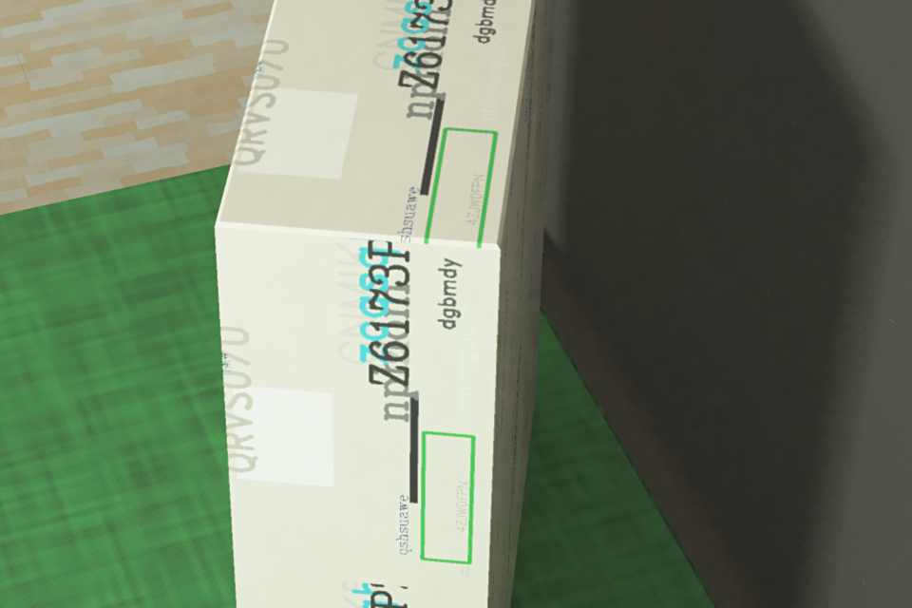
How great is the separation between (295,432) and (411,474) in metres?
0.03

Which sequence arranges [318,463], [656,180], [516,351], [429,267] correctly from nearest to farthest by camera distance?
[429,267], [318,463], [516,351], [656,180]

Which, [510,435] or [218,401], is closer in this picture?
[510,435]

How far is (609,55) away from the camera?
771 millimetres

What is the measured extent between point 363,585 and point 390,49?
0.388 ft

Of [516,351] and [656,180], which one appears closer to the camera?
[516,351]

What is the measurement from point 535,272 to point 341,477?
6.07 inches

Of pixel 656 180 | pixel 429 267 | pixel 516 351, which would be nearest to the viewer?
pixel 429 267

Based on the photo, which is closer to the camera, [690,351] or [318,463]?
[318,463]

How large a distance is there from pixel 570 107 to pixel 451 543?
0.26 meters

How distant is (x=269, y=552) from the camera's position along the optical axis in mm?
589

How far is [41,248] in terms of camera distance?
2.745 ft

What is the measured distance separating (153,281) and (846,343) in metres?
0.25

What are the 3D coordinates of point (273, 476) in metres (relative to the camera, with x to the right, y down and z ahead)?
(-0.039, 0.037, 0.573)

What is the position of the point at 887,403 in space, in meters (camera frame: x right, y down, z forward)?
(0.103, 0.024, 0.645)

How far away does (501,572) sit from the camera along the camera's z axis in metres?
0.65

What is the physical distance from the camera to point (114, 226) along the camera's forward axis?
2.772 ft

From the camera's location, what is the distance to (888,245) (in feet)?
2.05

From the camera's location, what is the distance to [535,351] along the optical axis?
760 mm

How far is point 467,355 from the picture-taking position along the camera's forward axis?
544 mm

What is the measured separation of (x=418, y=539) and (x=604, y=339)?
0.853ft

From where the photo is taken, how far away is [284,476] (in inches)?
22.55

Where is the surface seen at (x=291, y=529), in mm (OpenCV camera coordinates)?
(-36, 49, 584)
